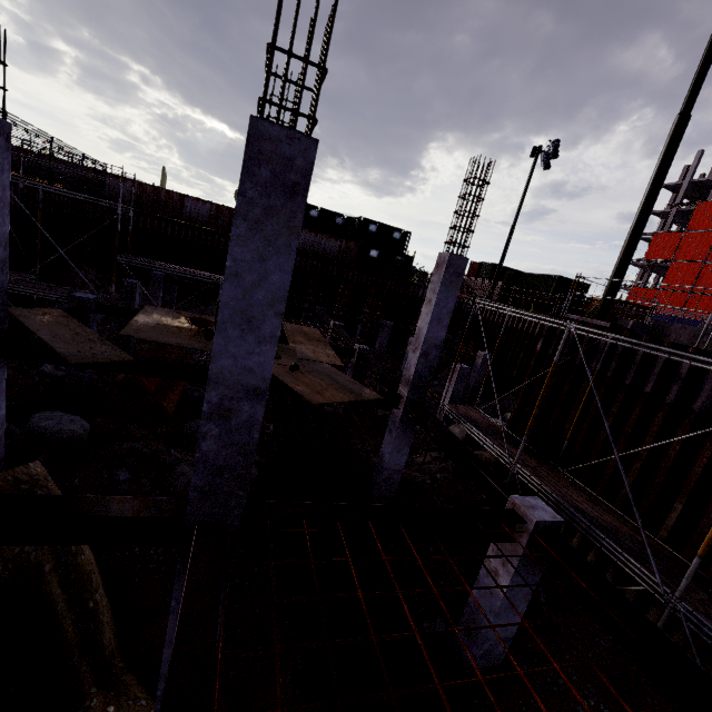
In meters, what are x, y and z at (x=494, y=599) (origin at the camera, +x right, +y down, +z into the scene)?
(2.35, 4.12, 6.03)

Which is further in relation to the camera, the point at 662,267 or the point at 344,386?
the point at 662,267

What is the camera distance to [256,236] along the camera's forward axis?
3.29 metres

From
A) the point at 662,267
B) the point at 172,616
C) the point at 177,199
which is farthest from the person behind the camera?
the point at 662,267

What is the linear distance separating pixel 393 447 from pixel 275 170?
874cm

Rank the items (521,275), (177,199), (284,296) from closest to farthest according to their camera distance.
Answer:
(284,296) → (521,275) → (177,199)

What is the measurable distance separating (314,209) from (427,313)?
32.4m

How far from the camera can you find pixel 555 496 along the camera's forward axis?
27.4ft

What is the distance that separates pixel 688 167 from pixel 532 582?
7693 centimetres

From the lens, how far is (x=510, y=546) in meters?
5.91

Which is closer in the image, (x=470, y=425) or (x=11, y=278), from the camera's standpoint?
(x=470, y=425)

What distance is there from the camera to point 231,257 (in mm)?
3281

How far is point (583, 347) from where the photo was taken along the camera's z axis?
33.1 feet

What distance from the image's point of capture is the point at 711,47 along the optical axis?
9.02 m

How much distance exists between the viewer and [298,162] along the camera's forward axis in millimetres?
3201

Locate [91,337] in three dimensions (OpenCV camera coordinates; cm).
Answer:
(-640, -44, 862)

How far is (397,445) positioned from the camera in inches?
415

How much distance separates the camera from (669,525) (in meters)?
7.58

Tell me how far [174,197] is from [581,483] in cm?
3417

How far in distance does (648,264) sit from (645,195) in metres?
59.1

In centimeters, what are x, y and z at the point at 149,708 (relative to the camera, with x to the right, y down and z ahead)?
(-303, 518, 523)

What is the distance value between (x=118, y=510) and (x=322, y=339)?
11.2 metres

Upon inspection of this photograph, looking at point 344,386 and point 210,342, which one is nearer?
point 344,386
